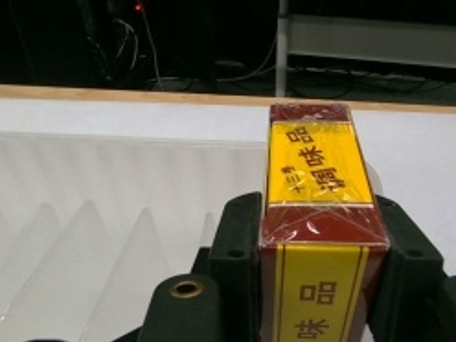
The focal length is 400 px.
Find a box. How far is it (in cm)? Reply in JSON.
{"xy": [324, 239], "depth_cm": 7.6}
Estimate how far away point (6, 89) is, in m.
0.416
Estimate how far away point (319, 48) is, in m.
1.591
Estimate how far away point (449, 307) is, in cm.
6.6
